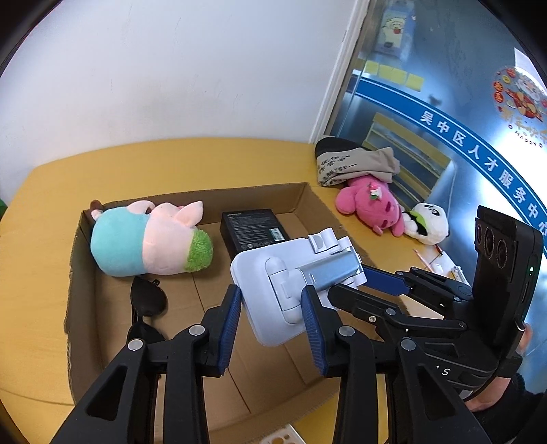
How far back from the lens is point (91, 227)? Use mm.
It's roughly 251 millimetres from the lens.
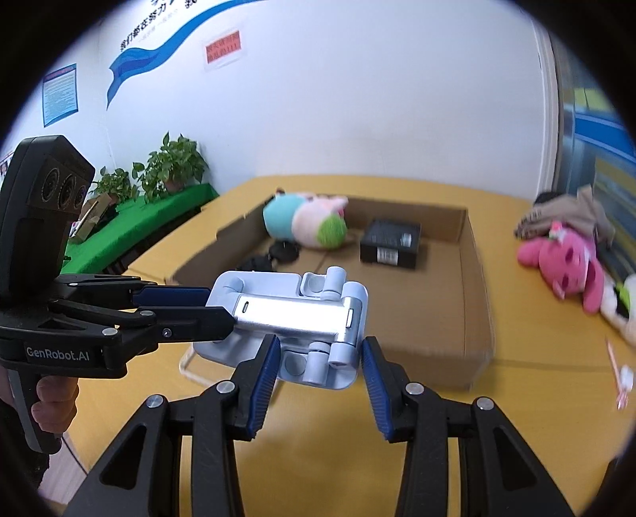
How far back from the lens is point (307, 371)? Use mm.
It's roughly 114 millimetres from the lens.
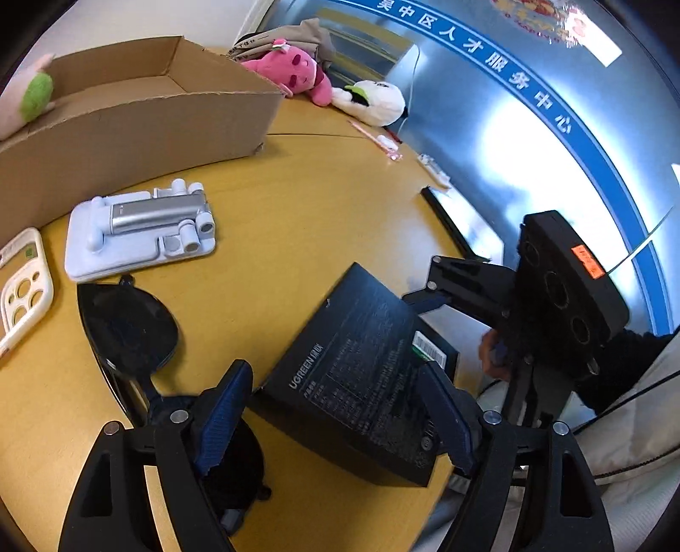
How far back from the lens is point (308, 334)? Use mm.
It's roughly 120 millimetres from the lens.
